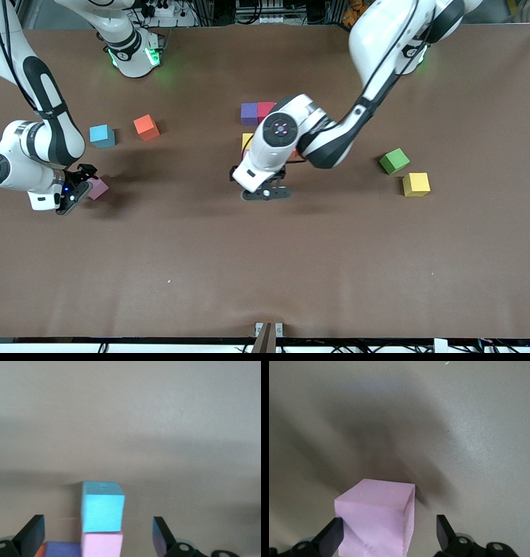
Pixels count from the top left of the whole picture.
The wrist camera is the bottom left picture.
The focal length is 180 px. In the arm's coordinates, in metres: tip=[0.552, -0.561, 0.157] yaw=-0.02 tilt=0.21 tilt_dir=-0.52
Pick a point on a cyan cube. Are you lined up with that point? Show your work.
Cyan cube: pixel (103, 505)
Where the gripper would land: (87, 475)
Offset right in the image ~ 0.017 m
Offset up in the image ~ -0.026 m
Image right, in the arm's axes = (cos(yaw), sin(yaw)) = (cos(-0.02), sin(-0.02)) = (1.000, -0.020)
Image up, in the arm's axes = (-sin(yaw), cos(yaw)) = (0.020, 1.000)
Move = offset right * image right + offset up * image up = 0.017 * (1.000, -0.020) + (-0.026) * (0.020, 1.000) = (0.016, -0.026) m
New position = tip + move = (0.552, -0.561) + (0.016, -0.026) = (0.568, -0.587) m
Length of the move = sqrt(0.016**2 + (-0.026)**2) = 0.031 m
Lined up (within 0.02 m)? 0.031 >= 0.02, so no
